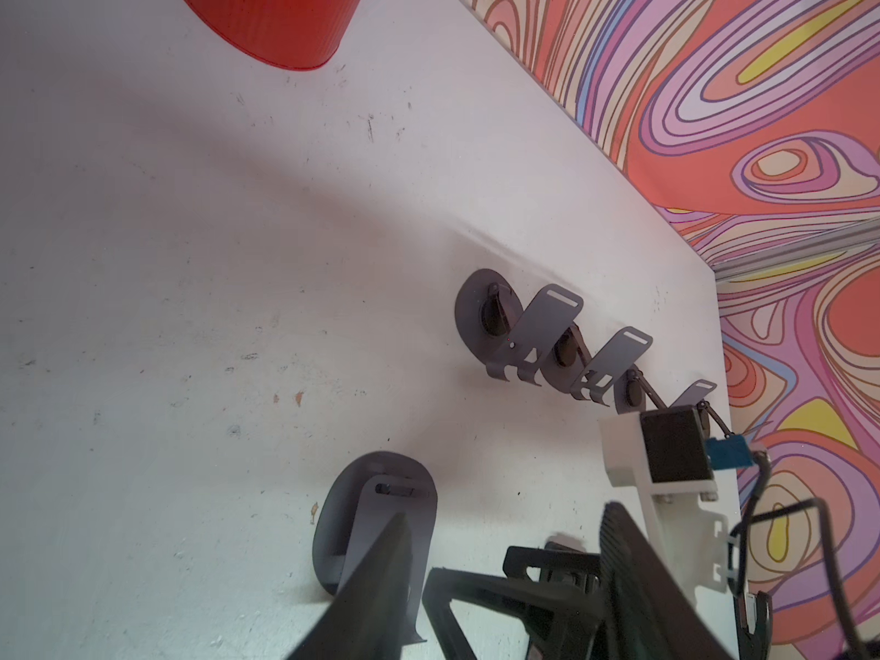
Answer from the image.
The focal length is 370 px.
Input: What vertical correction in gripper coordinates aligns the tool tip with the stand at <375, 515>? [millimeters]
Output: down by 110 millimeters
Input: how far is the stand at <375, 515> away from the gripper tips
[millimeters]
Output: 159 millimeters
